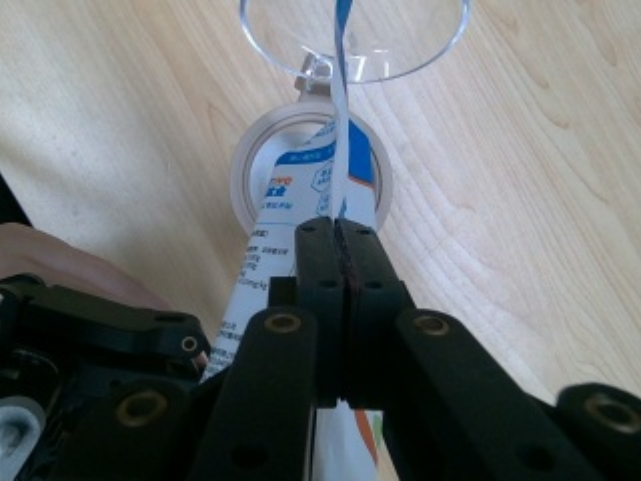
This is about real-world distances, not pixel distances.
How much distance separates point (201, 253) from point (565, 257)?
26.5 cm

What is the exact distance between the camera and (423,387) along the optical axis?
0.064 meters

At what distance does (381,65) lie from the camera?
30.7cm

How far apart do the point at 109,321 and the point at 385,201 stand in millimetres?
137

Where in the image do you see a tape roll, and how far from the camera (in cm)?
(259, 167), 20.6 cm

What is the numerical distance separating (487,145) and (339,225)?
0.781 feet

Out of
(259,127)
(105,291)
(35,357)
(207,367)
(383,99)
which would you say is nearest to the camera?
(35,357)

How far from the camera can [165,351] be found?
137mm

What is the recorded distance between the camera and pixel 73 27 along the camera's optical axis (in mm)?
274

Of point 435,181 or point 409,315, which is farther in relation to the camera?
point 435,181

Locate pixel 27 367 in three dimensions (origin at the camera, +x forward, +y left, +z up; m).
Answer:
(0.119, 0.084, -0.037)

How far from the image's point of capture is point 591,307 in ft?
1.104

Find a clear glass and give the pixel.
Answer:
(353,35)

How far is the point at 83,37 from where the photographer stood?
10.82 inches

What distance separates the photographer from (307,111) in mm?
204

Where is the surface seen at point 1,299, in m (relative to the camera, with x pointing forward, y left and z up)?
(0.115, 0.088, -0.016)

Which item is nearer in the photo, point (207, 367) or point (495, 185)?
point (207, 367)

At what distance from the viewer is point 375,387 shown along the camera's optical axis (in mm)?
84

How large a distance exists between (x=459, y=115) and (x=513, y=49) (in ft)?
0.211
